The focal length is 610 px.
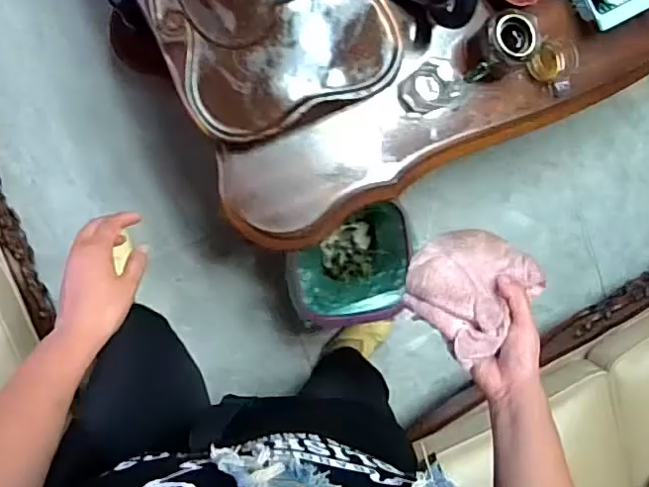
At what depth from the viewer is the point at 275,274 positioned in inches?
54.57

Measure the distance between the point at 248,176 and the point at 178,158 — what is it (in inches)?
20.00

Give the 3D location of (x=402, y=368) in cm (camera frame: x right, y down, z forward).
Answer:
(19.8, 30.4, 147.3)

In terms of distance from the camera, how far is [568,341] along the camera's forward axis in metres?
1.274

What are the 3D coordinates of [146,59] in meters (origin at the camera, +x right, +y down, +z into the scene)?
(-0.340, -0.363, 1.118)

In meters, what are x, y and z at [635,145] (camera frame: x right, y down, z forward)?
(0.841, -0.238, 1.452)

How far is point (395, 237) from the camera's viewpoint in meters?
1.155

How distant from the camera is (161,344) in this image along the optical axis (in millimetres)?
892

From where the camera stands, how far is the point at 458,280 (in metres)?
0.634

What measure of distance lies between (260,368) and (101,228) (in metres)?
0.877

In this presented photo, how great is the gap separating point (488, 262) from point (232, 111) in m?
0.390

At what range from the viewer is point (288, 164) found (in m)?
0.872

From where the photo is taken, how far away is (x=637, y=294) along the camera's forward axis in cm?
128.4

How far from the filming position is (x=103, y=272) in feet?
1.727

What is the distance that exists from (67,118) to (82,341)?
96.8 cm

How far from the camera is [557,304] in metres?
1.521
